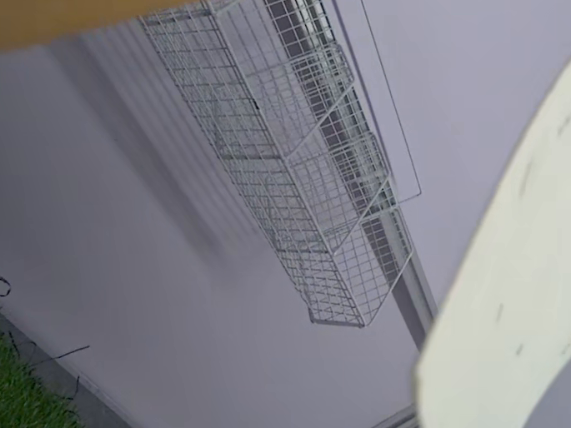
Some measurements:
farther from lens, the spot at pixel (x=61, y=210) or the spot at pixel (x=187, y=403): The spot at pixel (x=187, y=403)
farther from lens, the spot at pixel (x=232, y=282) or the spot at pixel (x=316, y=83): The spot at pixel (x=232, y=282)
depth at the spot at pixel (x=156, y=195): 0.662 m
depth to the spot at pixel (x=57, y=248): 0.669 m
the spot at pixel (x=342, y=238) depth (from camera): 0.725 m
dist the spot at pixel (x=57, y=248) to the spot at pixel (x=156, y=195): 0.105 m
